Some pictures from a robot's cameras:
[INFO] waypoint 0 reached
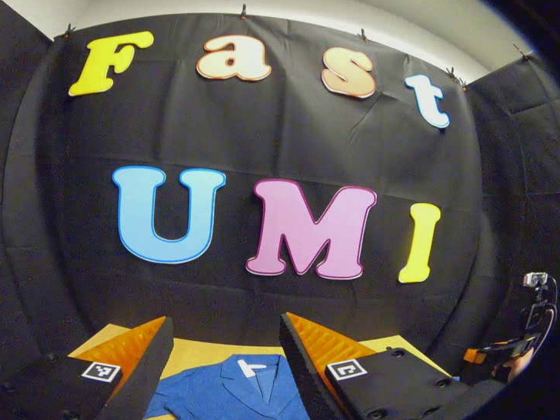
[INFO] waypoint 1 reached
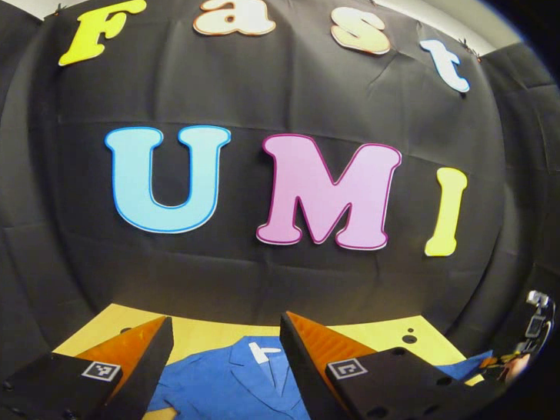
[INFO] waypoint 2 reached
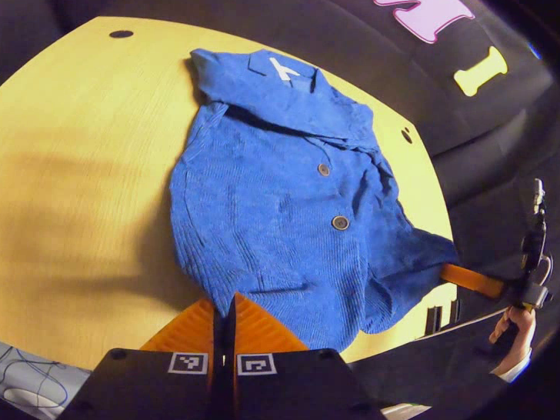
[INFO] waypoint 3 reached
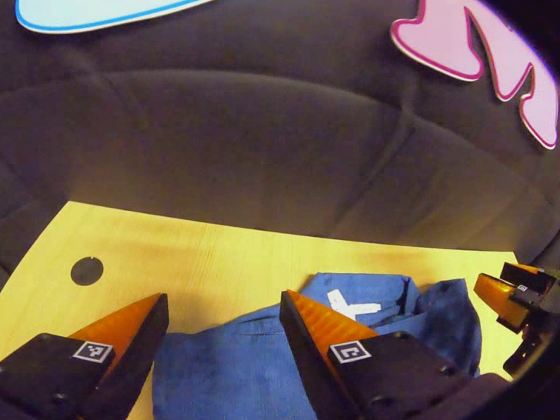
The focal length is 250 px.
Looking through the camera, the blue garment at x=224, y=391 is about 18.0 cm away.
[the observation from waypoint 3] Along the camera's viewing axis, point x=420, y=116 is 19.9 cm out.
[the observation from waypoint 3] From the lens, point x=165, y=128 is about 21.7 cm away.
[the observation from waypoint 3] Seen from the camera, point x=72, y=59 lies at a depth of 13.1 cm.
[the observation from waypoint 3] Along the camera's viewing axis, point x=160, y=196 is 30.3 cm out.
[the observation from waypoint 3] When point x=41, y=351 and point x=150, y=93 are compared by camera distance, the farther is point x=150, y=93.
